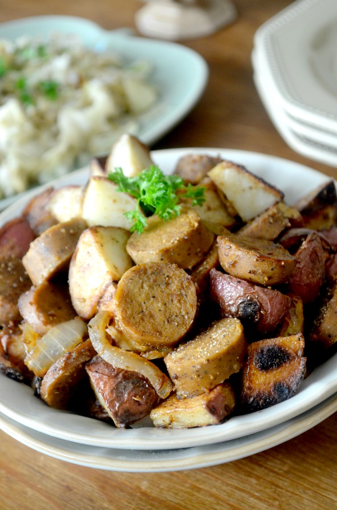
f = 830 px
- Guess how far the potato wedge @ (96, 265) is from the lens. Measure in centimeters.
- Close to 35.1 centimeters.
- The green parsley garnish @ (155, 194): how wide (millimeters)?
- Best guess: 38 millimeters.
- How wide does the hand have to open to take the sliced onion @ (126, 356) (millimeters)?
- 8 millimeters, roughly.
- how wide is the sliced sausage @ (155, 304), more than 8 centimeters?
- no
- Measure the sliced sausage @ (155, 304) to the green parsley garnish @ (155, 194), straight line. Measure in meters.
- Somewhere around 0.050 meters.
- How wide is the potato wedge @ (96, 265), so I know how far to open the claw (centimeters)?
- Maybe 2.3 centimeters.
